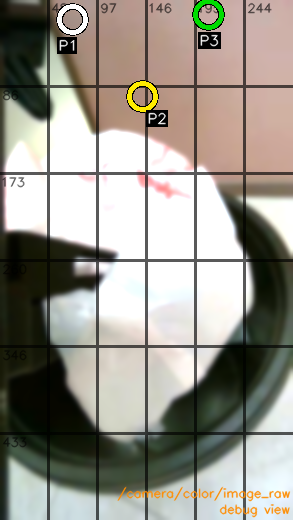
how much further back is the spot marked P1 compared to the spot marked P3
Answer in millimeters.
84
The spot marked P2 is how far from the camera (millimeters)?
577
